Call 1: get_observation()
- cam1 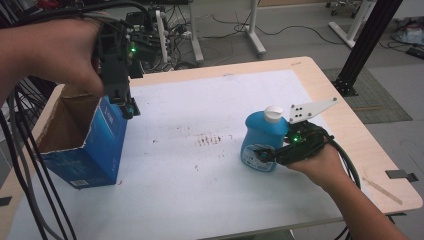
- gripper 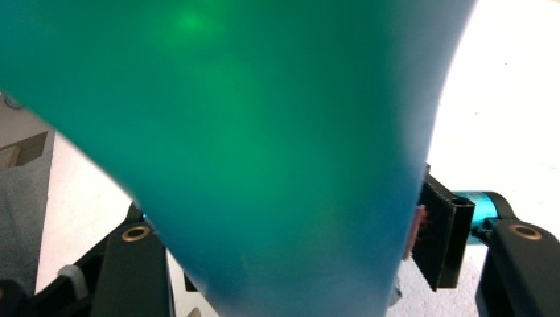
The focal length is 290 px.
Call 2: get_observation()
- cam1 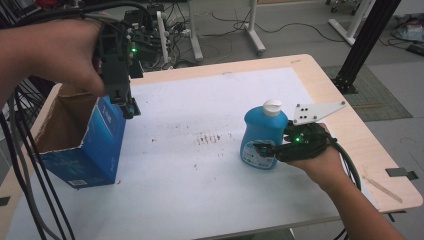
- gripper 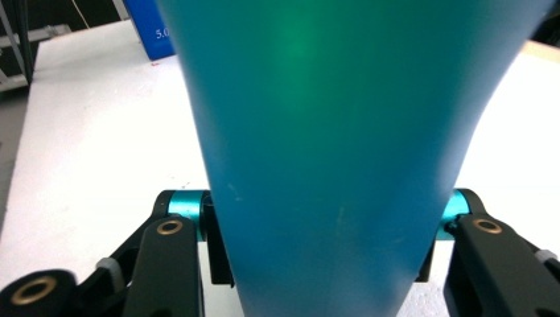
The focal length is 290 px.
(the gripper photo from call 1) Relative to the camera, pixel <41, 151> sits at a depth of 146.4 cm.
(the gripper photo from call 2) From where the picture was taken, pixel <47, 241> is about 18.8 cm away.
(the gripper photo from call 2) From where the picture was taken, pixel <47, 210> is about 20.7 cm away.
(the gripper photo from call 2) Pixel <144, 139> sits 26.0 cm from the camera.
